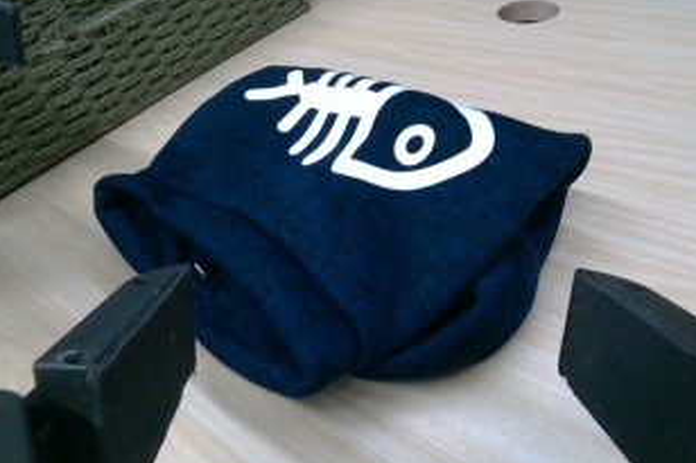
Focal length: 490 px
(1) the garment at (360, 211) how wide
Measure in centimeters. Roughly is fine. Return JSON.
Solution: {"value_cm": 20}
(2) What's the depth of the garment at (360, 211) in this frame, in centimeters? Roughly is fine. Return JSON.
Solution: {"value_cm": 21}
